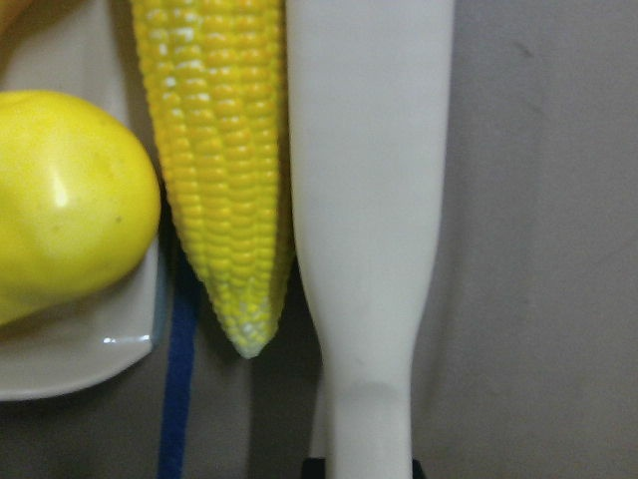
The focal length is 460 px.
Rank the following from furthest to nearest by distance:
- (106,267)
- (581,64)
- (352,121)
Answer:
(581,64)
(106,267)
(352,121)

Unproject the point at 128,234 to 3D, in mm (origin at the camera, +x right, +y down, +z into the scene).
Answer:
(-54, -1, 130)

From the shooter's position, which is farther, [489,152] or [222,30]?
[489,152]

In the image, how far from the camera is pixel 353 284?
0.113 m

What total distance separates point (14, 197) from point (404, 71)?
102 millimetres

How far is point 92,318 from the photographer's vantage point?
0.163m

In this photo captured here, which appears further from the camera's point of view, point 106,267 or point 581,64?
point 581,64

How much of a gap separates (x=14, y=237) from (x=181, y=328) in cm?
6.9

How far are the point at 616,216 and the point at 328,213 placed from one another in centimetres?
12.7

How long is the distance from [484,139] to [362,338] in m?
0.093

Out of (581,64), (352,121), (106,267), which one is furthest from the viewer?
(581,64)

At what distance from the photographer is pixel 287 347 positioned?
6.95 inches

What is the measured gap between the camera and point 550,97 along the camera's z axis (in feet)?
0.539

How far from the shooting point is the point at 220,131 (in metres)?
0.121

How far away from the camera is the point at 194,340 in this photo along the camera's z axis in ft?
0.572

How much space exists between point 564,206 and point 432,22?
10.2 cm

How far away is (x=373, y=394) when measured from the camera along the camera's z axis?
0.116m

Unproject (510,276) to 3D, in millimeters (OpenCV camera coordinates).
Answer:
(73, 15, 177)

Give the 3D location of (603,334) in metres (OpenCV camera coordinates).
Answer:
(0.114, 0.039, 0.184)

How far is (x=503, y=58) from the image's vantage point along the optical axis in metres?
0.160

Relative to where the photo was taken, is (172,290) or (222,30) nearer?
(222,30)

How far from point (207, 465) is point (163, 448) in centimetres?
1.9

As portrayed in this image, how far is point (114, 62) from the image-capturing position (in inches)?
5.91
